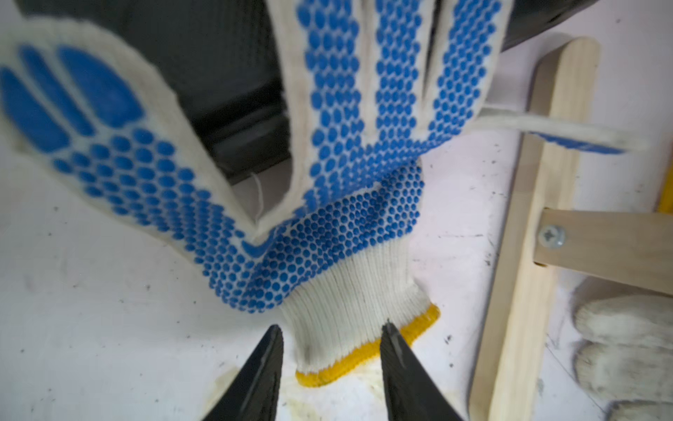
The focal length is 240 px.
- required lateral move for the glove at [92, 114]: left
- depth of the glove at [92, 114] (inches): 1.7
